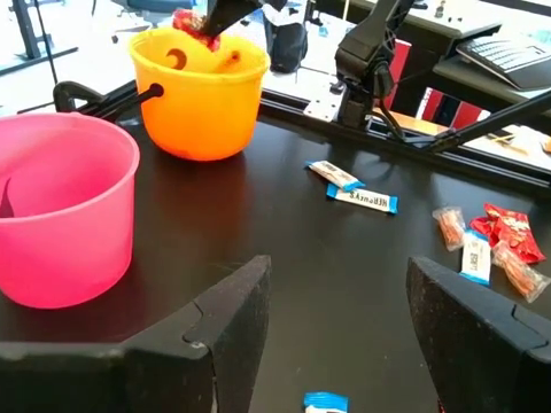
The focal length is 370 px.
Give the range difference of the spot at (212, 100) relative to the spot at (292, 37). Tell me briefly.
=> -258.6 centimeters.
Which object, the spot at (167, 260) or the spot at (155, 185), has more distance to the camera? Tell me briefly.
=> The spot at (155, 185).
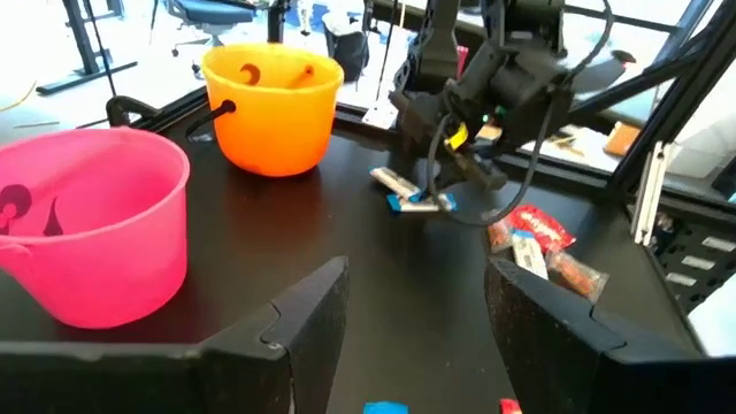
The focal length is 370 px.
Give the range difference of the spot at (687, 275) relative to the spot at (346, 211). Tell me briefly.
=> 16.3 centimeters.
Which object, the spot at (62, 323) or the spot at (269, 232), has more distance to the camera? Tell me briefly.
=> The spot at (269, 232).
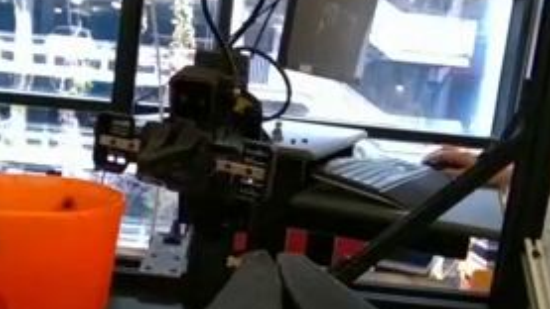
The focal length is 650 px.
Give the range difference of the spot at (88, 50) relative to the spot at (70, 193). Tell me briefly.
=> 266.2 centimeters.
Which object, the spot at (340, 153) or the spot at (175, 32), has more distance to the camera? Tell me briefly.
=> The spot at (175, 32).
